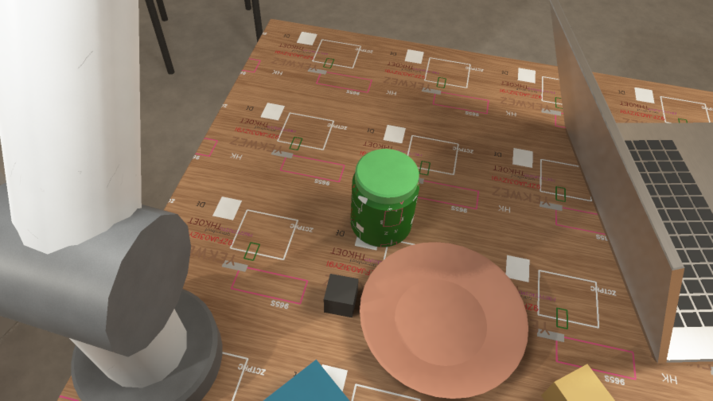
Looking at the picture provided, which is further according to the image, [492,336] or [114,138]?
[492,336]

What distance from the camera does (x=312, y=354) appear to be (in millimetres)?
527

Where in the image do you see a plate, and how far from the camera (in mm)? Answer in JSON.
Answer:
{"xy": [444, 320], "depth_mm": 550}

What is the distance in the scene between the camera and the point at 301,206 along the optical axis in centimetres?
63.7

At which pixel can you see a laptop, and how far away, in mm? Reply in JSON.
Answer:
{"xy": [633, 212], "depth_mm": 445}

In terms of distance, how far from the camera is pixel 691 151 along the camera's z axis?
698 mm

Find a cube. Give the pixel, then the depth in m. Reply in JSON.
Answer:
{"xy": [340, 295], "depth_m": 0.534}

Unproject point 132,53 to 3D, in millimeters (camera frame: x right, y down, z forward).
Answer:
(-129, -85, 306)

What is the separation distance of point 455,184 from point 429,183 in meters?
0.033

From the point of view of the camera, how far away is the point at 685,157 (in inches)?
27.23

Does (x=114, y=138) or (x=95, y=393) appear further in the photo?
(x=95, y=393)

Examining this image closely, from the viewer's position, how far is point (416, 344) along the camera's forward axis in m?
0.533

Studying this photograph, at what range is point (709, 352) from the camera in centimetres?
53.0

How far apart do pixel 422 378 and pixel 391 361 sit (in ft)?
0.105

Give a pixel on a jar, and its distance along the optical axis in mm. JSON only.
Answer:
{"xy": [383, 197], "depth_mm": 532}

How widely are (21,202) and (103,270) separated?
61mm

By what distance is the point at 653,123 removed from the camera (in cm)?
72.8

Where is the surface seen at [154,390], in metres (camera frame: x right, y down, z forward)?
(-0.177, 0.167, 0.467)

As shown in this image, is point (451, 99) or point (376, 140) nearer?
point (376, 140)

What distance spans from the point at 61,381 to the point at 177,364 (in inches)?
46.41

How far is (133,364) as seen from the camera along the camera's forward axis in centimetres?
42.9
